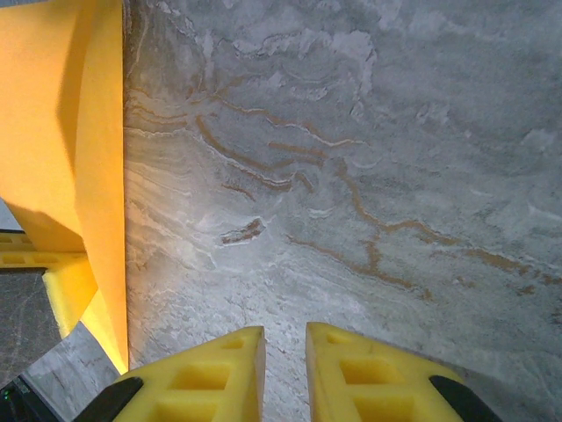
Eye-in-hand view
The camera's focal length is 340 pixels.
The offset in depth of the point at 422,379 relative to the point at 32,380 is -30.8 centimeters.
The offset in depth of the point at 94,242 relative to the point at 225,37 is 5.4 centimeters.
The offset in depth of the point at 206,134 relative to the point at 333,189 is 3.2 centimeters.
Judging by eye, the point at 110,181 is 17.7 centimeters from the camera.
